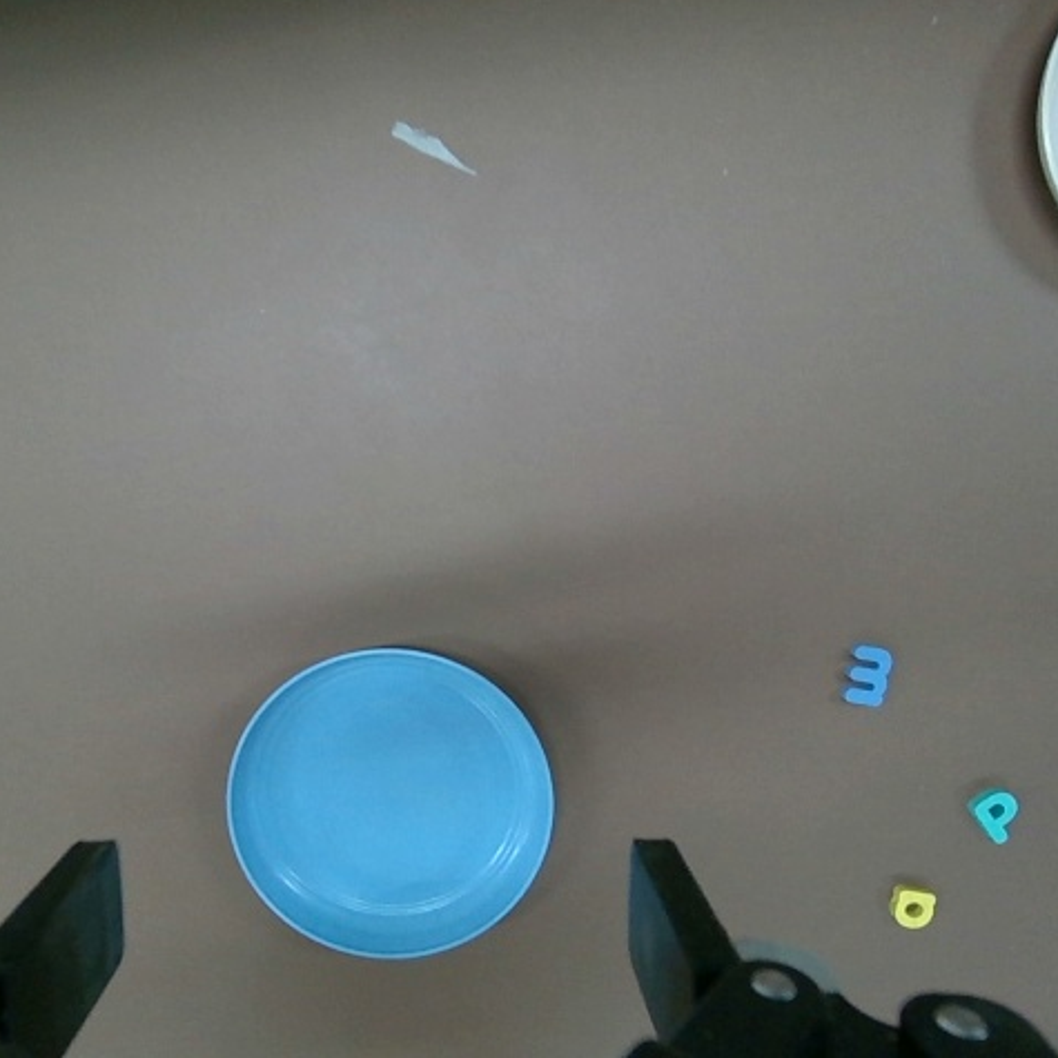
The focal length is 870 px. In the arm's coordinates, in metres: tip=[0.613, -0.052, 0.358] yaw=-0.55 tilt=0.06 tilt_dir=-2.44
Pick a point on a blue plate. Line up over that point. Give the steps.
Blue plate: pixel (388, 785)
Spot straight below the gripper: (427, 547)
Offset right in the picture ≈ -0.026 m
Offset up in the picture ≈ -0.149 m
Picture right, in the arm's axes = (cos(yaw), sin(yaw)) = (cos(-0.55), sin(-0.55)) = (0.853, -0.523)
Picture up, in the arm's axes = (-sin(yaw), cos(yaw)) = (0.523, 0.853)
Move = offset right × picture right + offset up × picture up = -0.026 × (0.853, -0.523) + (-0.149) × (0.523, 0.853) = (-0.100, -0.113) m
Goal = tip + move = (0.613, -0.052) + (-0.100, -0.113) = (0.513, -0.165) m
Distance to move = √((-0.100)² + (-0.113)²) = 0.151 m
Already lined up (within 0.02 m)? 0.151 ≥ 0.02, so no
